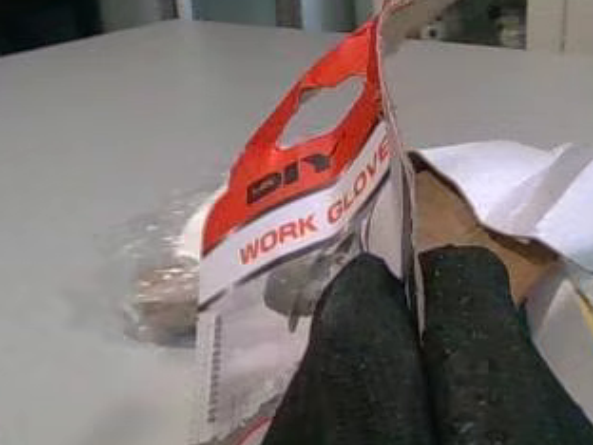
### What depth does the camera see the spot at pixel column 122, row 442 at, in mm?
286 millimeters, roughly.

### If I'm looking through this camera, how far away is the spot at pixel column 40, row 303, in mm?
About 385 millimeters from the camera.

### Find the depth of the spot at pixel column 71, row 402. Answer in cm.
Approximately 31.1 centimeters.

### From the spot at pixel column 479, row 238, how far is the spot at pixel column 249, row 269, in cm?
roughly 15.2 centimeters

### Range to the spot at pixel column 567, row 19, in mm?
It's 1157 millimeters away.

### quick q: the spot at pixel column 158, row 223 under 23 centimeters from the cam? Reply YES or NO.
NO.

